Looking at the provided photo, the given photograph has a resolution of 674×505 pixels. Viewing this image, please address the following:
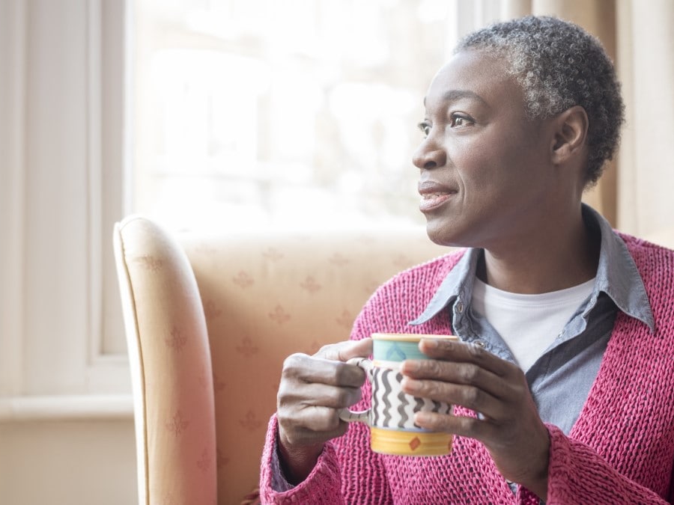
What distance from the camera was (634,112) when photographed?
6.14 feet

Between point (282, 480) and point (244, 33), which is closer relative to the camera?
point (282, 480)

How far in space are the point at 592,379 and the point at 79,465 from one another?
126cm

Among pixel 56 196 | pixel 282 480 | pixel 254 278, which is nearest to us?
pixel 282 480

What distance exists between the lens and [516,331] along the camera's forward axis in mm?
1229

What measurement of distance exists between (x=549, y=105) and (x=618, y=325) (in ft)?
1.16

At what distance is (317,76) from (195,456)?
1238mm

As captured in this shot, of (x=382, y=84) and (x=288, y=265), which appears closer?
(x=288, y=265)

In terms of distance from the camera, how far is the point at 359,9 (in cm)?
220

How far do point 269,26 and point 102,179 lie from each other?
0.63 metres

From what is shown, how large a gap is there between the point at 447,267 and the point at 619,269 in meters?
0.29

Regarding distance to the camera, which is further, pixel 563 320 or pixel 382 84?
pixel 382 84

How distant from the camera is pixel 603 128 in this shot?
50.9 inches

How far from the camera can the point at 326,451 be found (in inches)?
42.0

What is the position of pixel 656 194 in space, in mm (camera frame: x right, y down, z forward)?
(737, -133, 1783)

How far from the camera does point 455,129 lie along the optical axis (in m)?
1.19

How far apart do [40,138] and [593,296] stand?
52.5 inches

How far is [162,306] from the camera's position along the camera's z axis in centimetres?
126

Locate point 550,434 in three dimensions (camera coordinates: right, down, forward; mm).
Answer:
(247, 211, 897)

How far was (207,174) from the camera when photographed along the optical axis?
209 centimetres

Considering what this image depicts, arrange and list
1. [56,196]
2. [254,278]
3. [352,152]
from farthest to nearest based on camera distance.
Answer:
[352,152], [56,196], [254,278]

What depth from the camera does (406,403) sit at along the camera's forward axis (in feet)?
2.64

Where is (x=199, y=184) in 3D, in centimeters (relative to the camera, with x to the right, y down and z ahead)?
(-37, -18, 209)
